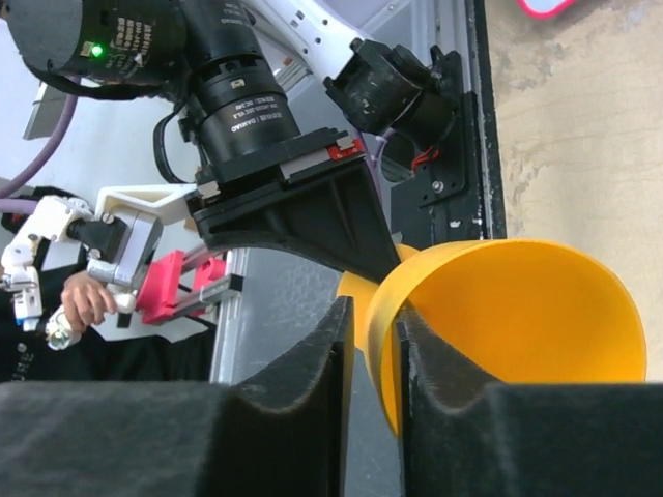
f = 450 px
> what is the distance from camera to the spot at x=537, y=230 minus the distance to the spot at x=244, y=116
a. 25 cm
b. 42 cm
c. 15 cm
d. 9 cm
c
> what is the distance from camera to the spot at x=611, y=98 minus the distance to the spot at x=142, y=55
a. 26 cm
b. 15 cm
b
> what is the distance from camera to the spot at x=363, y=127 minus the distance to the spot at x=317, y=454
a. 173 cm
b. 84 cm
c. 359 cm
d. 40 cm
d
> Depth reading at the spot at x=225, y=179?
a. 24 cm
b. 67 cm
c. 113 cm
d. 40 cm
a
